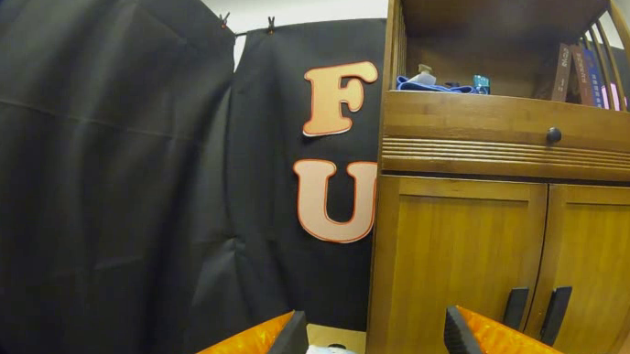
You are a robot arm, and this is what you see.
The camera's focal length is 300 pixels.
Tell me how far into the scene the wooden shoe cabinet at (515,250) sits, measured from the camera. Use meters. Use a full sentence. The range from the camera to the wooden shoe cabinet at (515,250) is 0.372 meters.
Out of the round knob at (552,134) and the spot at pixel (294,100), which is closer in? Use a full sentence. From the camera's viewpoint, the closer of the round knob at (552,134) and the spot at pixel (294,100) is the round knob at (552,134).
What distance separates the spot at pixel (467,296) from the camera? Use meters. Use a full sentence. Relative to the camera, the spot at pixel (467,296) sits at a depth of 0.397 meters.
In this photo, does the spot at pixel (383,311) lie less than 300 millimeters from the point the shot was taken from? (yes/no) No.
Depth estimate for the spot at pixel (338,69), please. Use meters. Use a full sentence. From the lens, the spot at pixel (338,69) is about 1.080 meters away.
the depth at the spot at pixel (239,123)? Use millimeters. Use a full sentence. The camera sees the spot at pixel (239,123) at a depth of 1180 millimeters.
